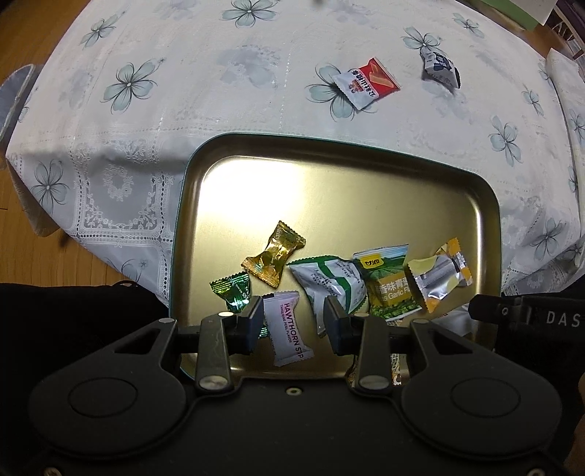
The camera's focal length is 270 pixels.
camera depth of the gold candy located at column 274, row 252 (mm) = 224
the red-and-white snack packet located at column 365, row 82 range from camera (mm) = 255
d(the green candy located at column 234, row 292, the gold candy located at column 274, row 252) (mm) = 47
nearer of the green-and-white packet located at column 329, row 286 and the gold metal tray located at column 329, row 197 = green-and-white packet
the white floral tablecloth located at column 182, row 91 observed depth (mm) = 248
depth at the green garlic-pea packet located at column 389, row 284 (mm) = 215
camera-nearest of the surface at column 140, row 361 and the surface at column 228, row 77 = surface at column 140, row 361
